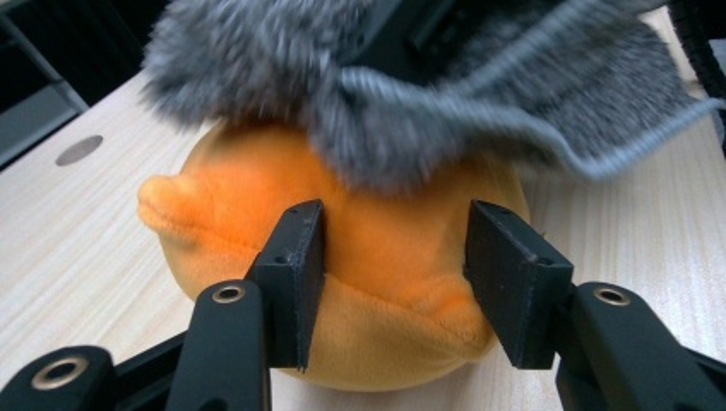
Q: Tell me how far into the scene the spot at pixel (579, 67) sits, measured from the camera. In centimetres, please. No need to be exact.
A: Roughly 9 cm from the viewpoint.
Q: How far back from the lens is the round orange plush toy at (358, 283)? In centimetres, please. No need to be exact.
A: It's about 9 cm away.
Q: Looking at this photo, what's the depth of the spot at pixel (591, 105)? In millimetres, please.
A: That's 102 mm.
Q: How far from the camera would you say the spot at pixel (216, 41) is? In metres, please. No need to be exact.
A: Roughly 0.09 m from the viewpoint.
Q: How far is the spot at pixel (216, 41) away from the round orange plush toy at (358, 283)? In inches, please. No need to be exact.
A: roughly 3 in
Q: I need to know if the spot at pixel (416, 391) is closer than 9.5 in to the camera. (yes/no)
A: yes
